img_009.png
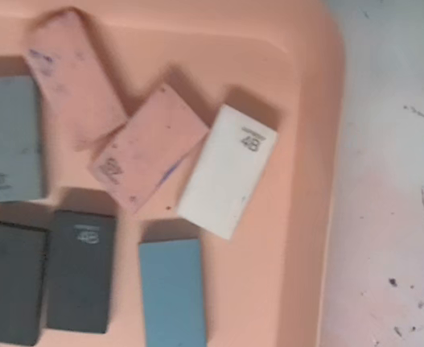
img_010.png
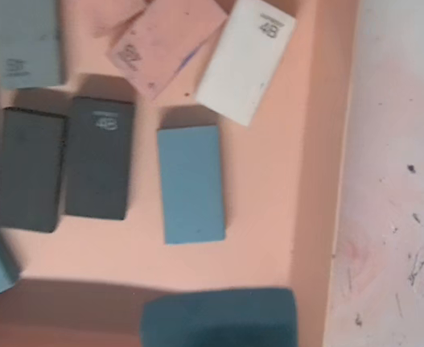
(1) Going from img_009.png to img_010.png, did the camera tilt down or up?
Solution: down
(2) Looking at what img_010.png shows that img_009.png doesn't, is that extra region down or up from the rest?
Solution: down
